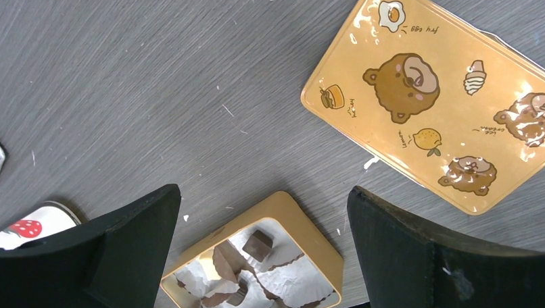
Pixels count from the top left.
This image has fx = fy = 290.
Of the surface at column 229, row 210 and the surface at column 408, row 49, the one with the larger depth is the surface at column 229, row 210.
In the depth comparison of the surface at column 188, row 255 and the surface at column 386, row 79, the closer one is the surface at column 386, row 79.
In terms of distance to the camera, between the surface at column 284, row 160 and the surface at column 436, row 149 the larger belongs to the surface at column 284, row 160.
A straight line from the surface at column 188, row 255 to the surface at column 408, row 49 would be 31 centimeters long.
The estimated depth of the surface at column 171, row 273 from the camera is 34 centimeters.
The straight-line distance between the surface at column 171, row 273 and the surface at column 284, row 160 is 19 centimeters.
A straight line from the surface at column 229, row 210 to the surface at column 386, row 79 would be 22 centimeters long.
